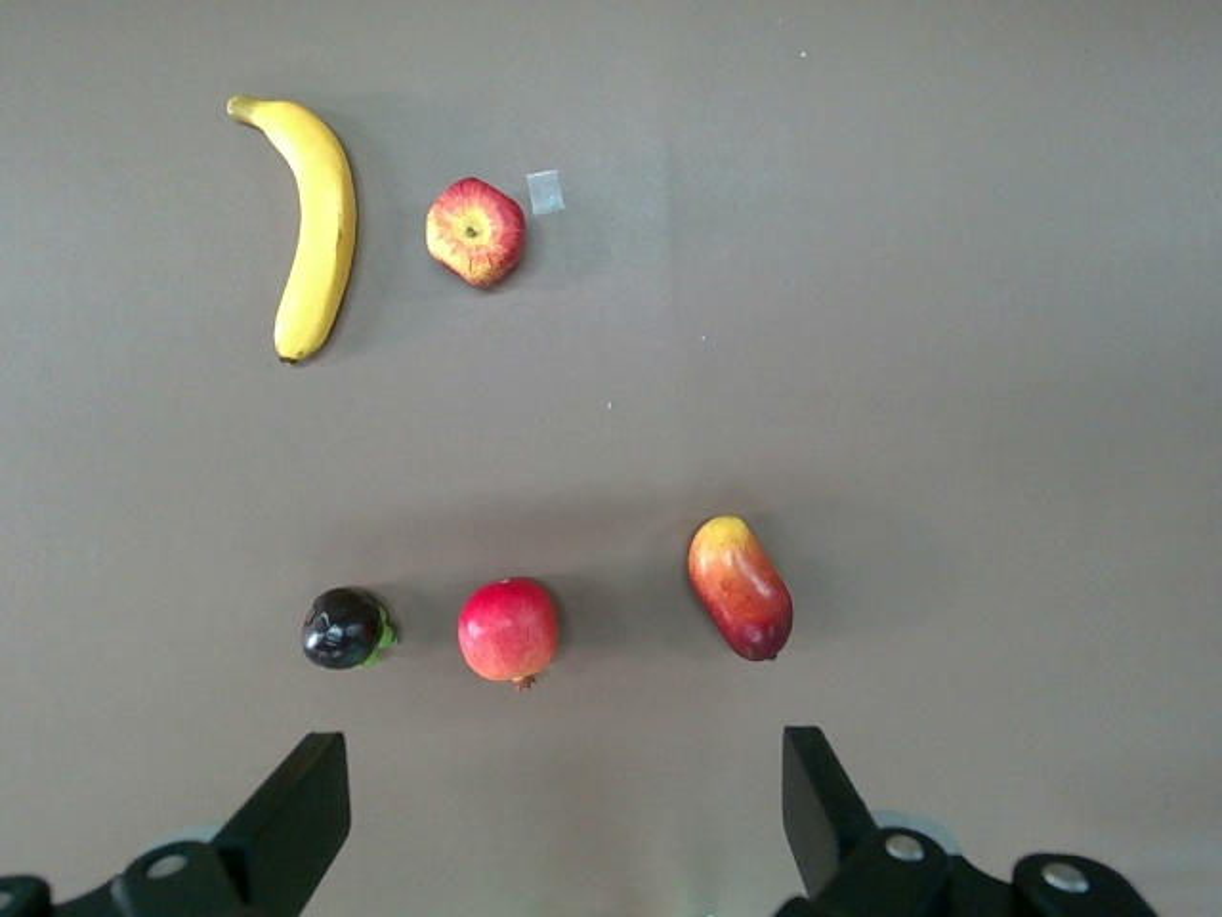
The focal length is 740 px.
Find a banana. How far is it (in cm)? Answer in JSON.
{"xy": [308, 144], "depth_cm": 51.7}
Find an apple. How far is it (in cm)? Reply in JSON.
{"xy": [478, 224], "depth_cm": 50.5}
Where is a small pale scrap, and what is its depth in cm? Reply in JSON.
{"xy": [545, 182], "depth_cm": 55.3}
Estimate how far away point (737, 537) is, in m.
0.57
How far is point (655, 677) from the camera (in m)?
0.63
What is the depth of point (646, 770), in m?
0.65
